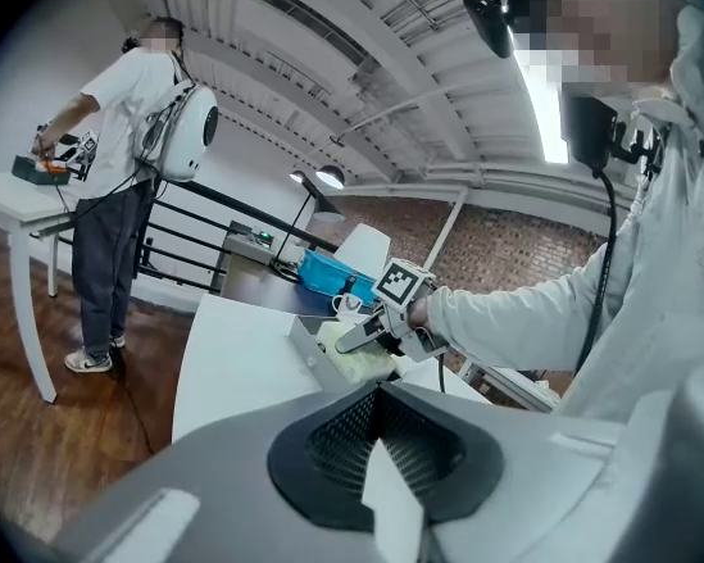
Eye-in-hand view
The picture puts pixel (373,132) at a depth of 286 centimetres.
Of pixel (284,195) and pixel (296,373), the lower depth value goes to pixel (296,373).
The z-distance from the camera to pixel (435,223) is 274 centimetres.
